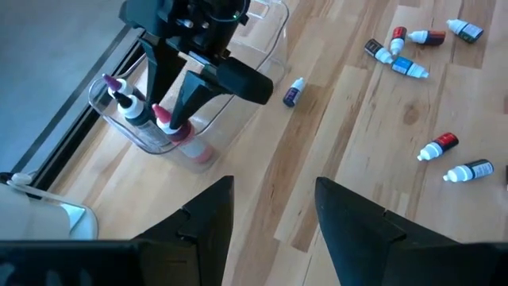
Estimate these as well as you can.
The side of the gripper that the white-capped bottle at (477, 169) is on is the right.
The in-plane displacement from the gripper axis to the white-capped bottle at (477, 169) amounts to 10 inches right and 3 inches down.
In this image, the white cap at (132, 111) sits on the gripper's left.
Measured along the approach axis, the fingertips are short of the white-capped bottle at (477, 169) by 7 inches.
